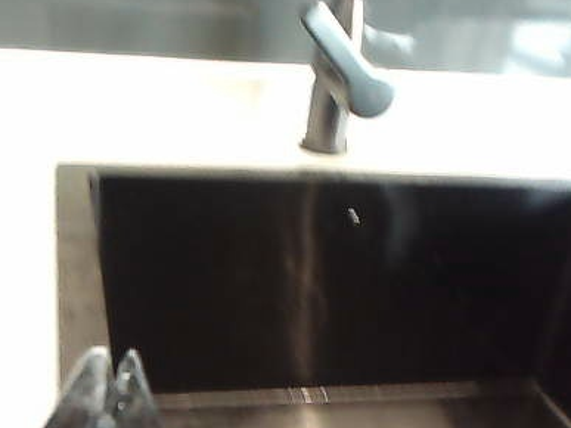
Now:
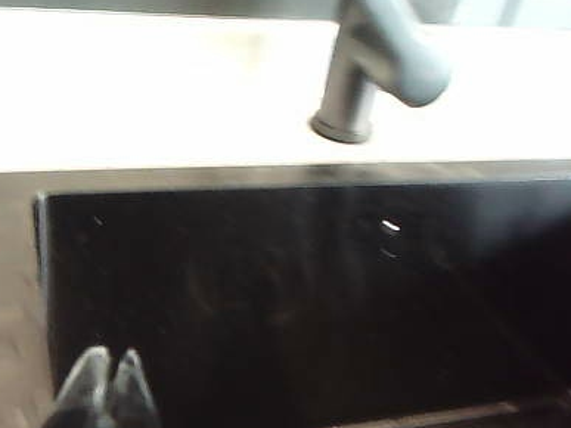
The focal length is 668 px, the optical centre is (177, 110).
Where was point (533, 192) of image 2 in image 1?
[469, 196]
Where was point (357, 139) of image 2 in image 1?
[335, 150]
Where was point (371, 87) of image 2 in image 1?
[343, 113]
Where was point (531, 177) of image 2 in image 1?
[468, 185]
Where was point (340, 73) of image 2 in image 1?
[319, 103]
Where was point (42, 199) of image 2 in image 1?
[97, 180]
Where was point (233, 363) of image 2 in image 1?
[235, 323]
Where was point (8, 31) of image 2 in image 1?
[76, 72]
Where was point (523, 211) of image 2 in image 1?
[462, 212]
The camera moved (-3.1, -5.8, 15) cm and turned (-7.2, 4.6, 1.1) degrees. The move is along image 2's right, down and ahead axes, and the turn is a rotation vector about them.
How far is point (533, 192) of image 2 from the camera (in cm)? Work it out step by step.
Match in image 1: (469, 196)
Lens distortion: small
Without the rotation = (469, 196) rotated by (7.2, -4.6, -1.1) degrees = (406, 105)
Shift in x = 406 - 533 = -127 px
Pixels from centre = 406 - 177 = 229 px
Depth = (focal length * move right - pixels from centre * move ahead) / shift = (668 * (-3.1) - 229 * 15) / (-127) = (-2070.8 - 3435) / (-127) = -5505.8 / (-127) = 43.4 cm
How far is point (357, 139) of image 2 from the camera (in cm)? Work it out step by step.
Match in image 1: (335, 150)
Lens distortion: small
Without the rotation = (335, 150) rotated by (7.2, -4.6, -1.1) degrees = (279, 63)
Shift in x = 279 - 357 = -78 px
Pixels from centre = 279 - 177 = 102 px
Depth = (focal length * move right - pixels from centre * move ahead) / shift = (668 * (-3.1) - 102 * 15) / (-78) = (-2070.8 - 1530) / (-78) = -3600.8 / (-78) = 46.2 cm
